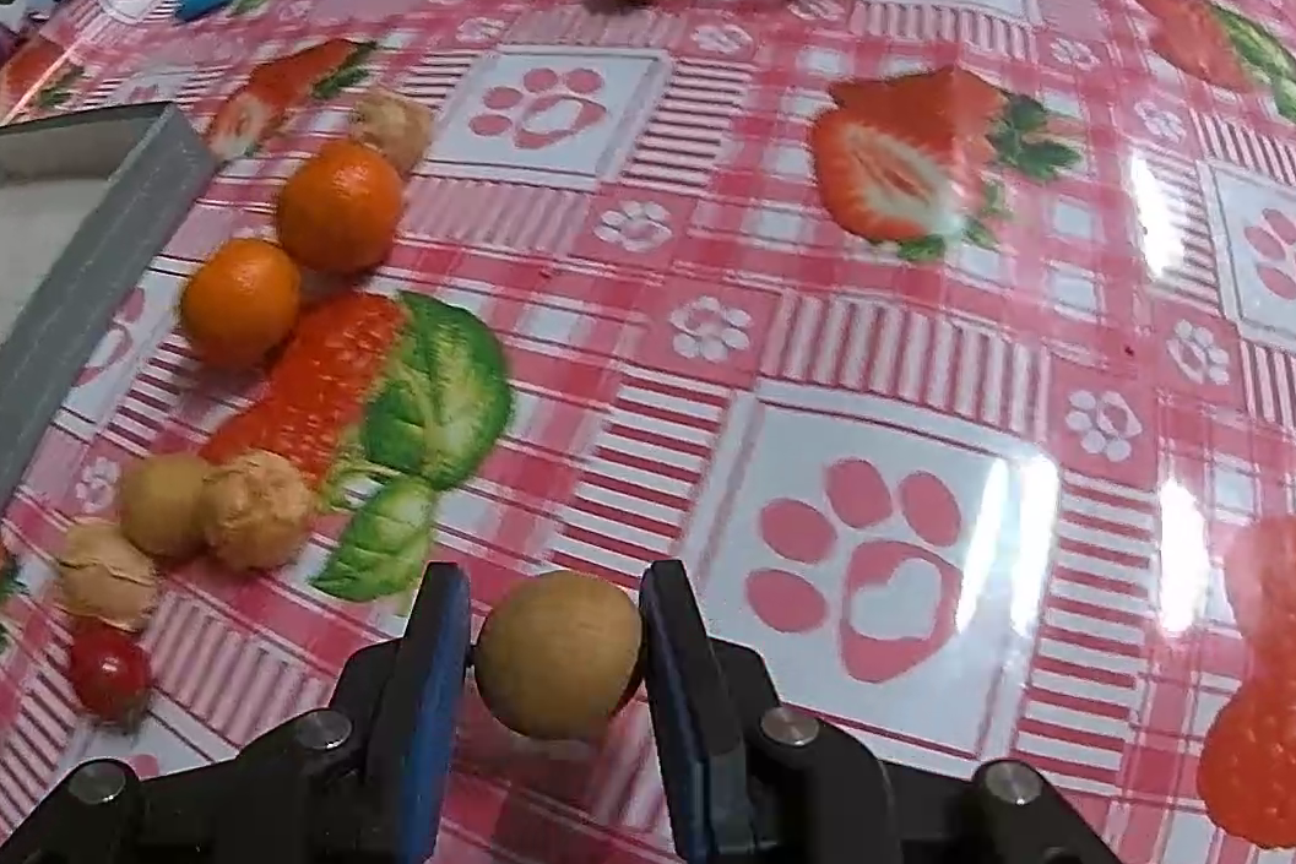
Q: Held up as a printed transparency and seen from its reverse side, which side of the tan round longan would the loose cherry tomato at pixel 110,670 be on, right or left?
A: right
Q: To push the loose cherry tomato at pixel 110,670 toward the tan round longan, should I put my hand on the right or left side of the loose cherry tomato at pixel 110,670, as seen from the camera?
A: left
